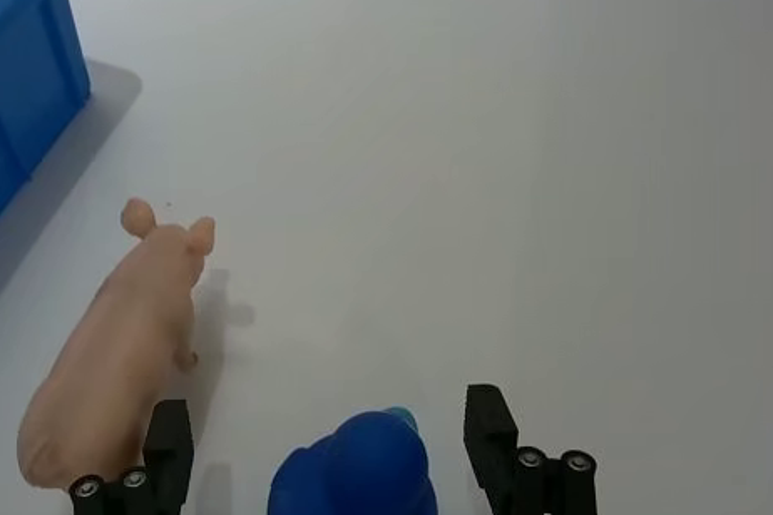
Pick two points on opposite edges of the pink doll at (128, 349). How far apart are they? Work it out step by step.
Real span ≈ 8.2 cm
Edges: (61, 488), (188, 226)
Span in the image = √((188 − 61)² + (488 − 226)²) = 291 px
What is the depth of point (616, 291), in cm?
23.9
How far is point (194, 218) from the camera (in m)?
0.257
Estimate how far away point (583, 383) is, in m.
0.216
